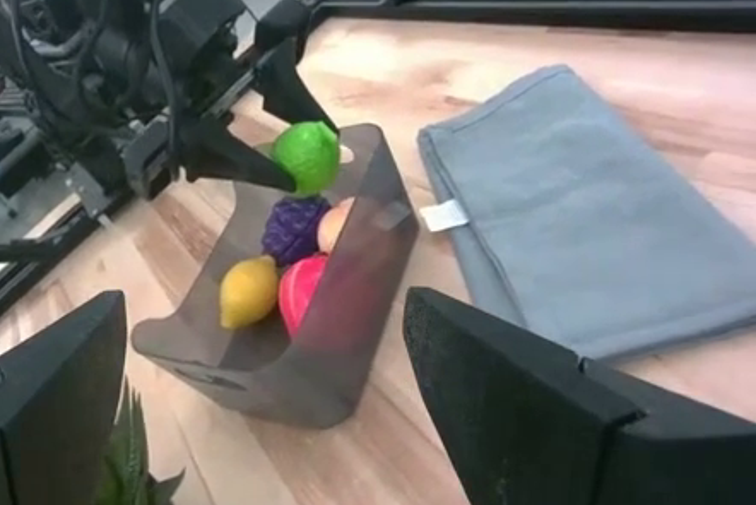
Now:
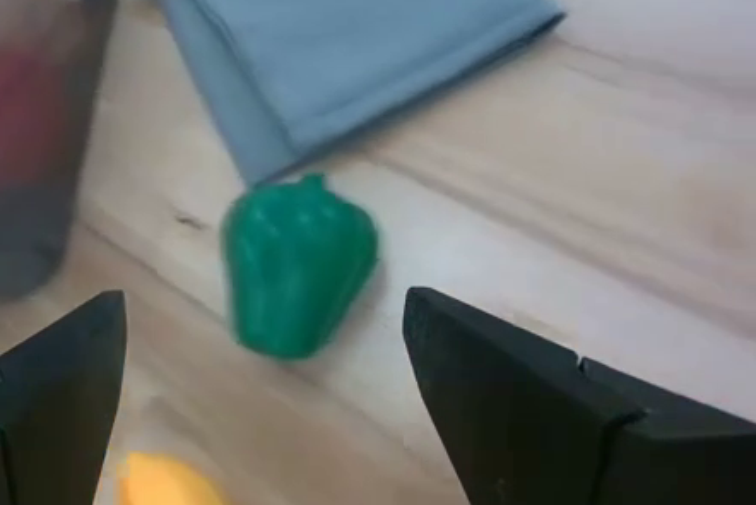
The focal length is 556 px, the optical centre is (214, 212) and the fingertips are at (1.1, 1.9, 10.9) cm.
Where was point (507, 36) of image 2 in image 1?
[745, 312]
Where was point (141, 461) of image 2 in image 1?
out of view
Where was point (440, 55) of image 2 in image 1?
[682, 316]
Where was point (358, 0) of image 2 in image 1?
[611, 261]
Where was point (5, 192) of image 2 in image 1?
[331, 353]
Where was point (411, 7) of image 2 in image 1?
[658, 274]
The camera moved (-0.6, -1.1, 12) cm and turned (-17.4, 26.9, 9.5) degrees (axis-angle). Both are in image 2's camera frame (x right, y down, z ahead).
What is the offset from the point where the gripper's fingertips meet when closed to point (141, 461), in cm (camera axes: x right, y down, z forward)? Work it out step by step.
Match in image 1: out of view, so can't triangulate
Estimated depth ≈ 16.9 cm
Right of the camera = (x - centre x) × depth / focal length = (141 - 214) × 16.9 / 556 = -2.2 cm
Down from the camera = (y - centre y) × depth / focal length = (461 - 212) × 16.9 / 556 = 7.6 cm
From the fingertips = (right, down, depth) - fingertips = (-2.2, 7.6, 16.9) - (1.1, 1.9, 10.9) = (-3.3, 5.7, 6.0) cm
Between the fingers? no
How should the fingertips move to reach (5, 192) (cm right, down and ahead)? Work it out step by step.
Match in image 1: (331, 353)
Lens distortion: small
Without the rotation = (331, 353) rotated by (17.4, -26.9, -9.5) degrees = (72, 181)
Disparity in x = 72 - 5 = 67 px
Pixels from centre = 72 - 214 = -142 px
Depth = (focal length × move right - pixels from centre × move ahead) / disparity = (556 × (-0.6) - (-142) × 12) / 67 = (-333.6 - (-1704)) / 67 = 1370.4 / 67 = 20.5 cm
Right of the camera = (x - centre x) × depth / focal length = (5 - 214) × 20.5 / 556 = -7.7 cm
Down from the camera = (y - centre y) × depth / focal length = (192 - 212) × 20.5 / 556 = -0.7 cm
From the fingertips = (right, down, depth) - fingertips = (-7.7, -0.7, 20.5) - (1.1, 1.9, 10.9) = (-8.8, -2.6, 9.6) cm
Between the fingers? no
